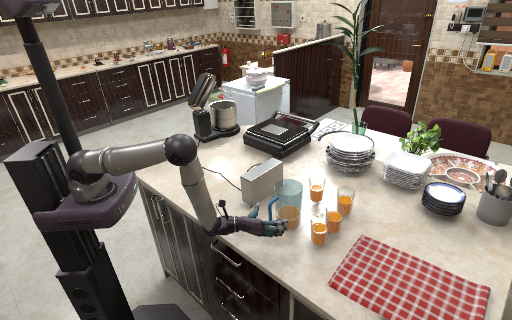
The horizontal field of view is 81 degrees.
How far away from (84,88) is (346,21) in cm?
412.1

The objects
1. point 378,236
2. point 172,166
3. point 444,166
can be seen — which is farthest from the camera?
point 444,166

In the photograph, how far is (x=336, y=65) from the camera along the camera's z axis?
4617mm

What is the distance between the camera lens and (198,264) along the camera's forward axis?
162.4 cm

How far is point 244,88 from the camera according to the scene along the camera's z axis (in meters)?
3.30

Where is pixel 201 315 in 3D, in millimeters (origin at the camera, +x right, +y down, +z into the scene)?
(-352, 1004, 1948)

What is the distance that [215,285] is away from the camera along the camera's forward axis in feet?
5.15

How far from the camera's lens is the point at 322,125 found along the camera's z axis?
8.509 feet

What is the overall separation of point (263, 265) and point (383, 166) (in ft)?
2.56

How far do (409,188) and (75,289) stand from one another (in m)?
1.47

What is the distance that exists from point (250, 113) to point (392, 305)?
8.687 ft

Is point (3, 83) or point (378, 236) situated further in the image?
point (3, 83)

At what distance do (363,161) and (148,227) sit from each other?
2.00 m

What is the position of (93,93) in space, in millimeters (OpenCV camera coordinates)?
(-2395, -980, 4448)

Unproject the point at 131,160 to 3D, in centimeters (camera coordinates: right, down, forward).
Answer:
(-37.6, 0.2, 91.2)

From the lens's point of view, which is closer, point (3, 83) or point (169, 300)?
point (169, 300)

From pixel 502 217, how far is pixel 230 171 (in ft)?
3.91

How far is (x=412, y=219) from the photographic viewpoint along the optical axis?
1.24 m

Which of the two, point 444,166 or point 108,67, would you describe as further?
point 108,67

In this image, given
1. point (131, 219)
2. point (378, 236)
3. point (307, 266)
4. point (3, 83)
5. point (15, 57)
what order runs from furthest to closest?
point (15, 57) > point (3, 83) > point (131, 219) > point (378, 236) > point (307, 266)

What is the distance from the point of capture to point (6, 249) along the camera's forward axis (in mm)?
2560

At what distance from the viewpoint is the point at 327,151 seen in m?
1.63

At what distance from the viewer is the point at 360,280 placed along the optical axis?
99.3cm
